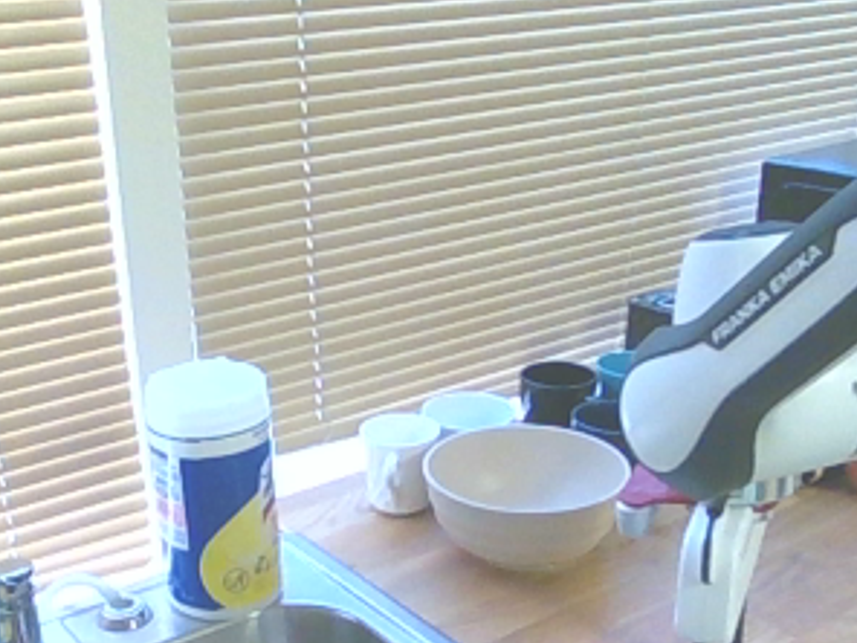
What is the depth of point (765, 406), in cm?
58.0
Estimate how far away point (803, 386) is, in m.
0.56
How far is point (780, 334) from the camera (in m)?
0.55
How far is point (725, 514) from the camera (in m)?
0.74
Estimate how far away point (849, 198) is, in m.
0.51
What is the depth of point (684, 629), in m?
0.74
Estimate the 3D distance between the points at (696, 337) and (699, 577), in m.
0.19
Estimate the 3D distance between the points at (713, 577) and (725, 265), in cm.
19.5
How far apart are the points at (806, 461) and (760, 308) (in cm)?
12.1
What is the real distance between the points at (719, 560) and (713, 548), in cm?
0.8
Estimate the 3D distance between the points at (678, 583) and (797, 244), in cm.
26.7
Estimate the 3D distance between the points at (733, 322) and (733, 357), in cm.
1.8
